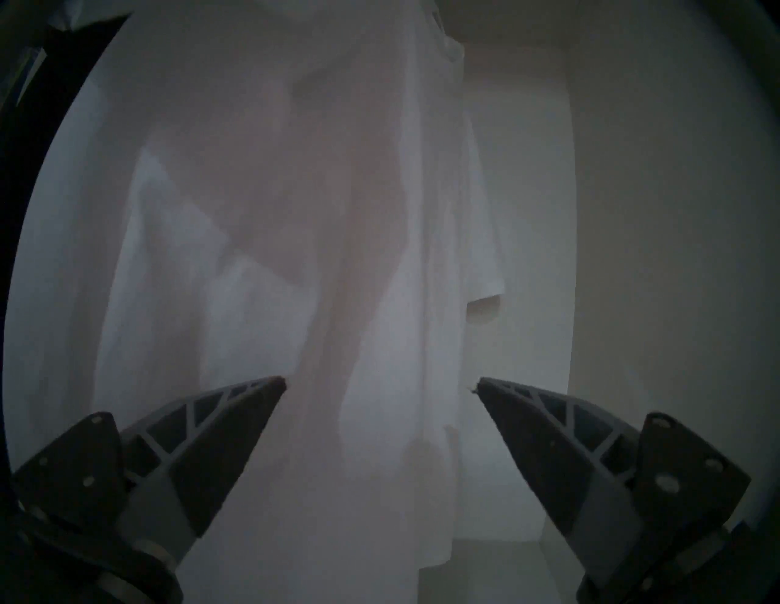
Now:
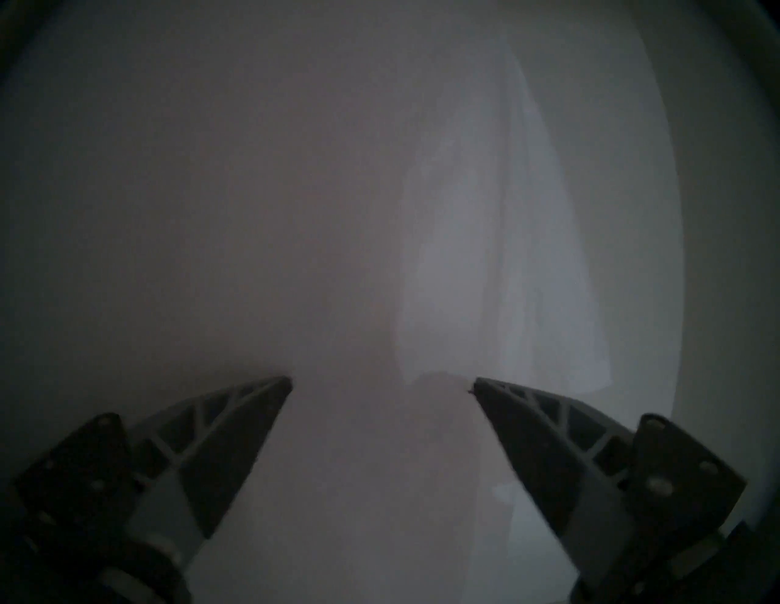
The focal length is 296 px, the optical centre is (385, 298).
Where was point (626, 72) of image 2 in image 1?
[546, 124]
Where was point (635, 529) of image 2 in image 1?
on the gripper
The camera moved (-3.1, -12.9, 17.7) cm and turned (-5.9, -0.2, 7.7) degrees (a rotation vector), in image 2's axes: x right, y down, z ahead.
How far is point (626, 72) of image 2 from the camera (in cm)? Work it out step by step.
Match in image 1: (546, 124)
Lens distortion: too large to triangulate
Estimated depth: about 24.1 cm
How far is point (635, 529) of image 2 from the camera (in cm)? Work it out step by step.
Match in image 1: it moves with the camera, so can't triangulate
Estimated depth: about 4.1 cm
